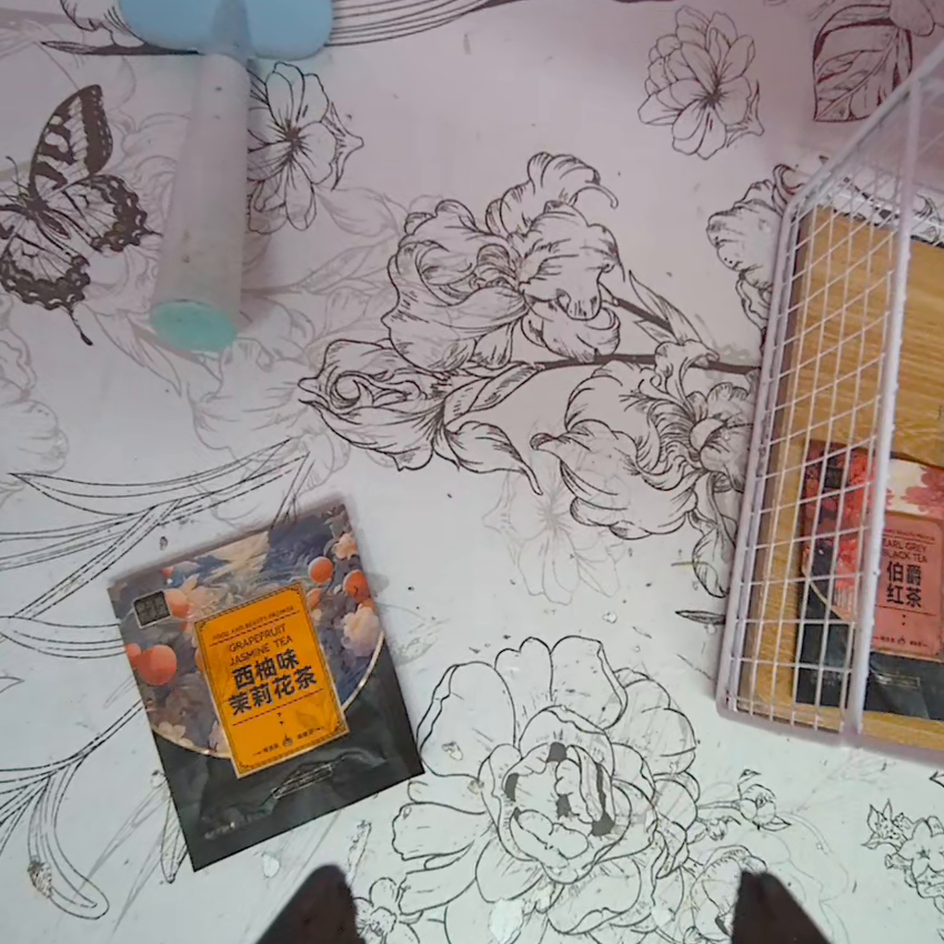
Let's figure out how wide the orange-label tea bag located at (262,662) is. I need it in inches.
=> Side to side, the width of the orange-label tea bag located at (262,662) is about 1.4 in.
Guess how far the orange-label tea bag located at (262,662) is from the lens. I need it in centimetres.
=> Looking through the camera, the orange-label tea bag located at (262,662) is about 24.6 cm away.
